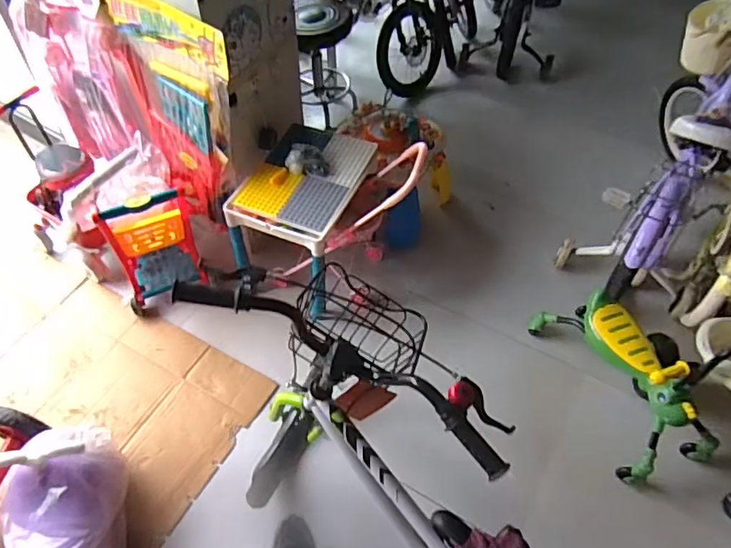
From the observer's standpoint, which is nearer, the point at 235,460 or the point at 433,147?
the point at 235,460

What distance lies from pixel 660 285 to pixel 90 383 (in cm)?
182.8

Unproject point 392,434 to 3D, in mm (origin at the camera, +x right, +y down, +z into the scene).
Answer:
(69, 432, 1421)

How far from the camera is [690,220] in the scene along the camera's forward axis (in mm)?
1880

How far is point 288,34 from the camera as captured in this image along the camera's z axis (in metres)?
1.617

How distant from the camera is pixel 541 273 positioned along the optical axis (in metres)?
1.839

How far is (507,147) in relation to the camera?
2.599 meters

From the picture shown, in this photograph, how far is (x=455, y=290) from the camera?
1.826 m

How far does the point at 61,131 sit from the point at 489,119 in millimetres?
1817

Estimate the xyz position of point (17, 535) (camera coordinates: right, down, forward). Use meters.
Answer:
(-0.810, 0.608, 1.146)

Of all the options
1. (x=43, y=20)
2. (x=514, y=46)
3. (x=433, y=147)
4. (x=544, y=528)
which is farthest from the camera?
(x=514, y=46)

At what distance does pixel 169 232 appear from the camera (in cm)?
169.8

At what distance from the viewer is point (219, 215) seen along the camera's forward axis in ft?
5.491

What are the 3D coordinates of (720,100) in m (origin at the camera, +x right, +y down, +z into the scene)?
(1.140, -0.555, 1.882)

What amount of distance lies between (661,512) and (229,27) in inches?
64.73

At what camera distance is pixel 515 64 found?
2482 millimetres

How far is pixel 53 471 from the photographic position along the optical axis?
1194 mm

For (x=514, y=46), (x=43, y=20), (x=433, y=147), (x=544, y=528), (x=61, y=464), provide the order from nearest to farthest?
(x=61, y=464)
(x=544, y=528)
(x=43, y=20)
(x=433, y=147)
(x=514, y=46)

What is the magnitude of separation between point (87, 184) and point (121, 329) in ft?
1.611

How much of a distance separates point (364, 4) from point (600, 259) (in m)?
1.484

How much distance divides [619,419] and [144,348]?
1.452 meters

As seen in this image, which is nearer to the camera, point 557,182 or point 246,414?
point 246,414

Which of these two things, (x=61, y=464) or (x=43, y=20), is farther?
(x=43, y=20)
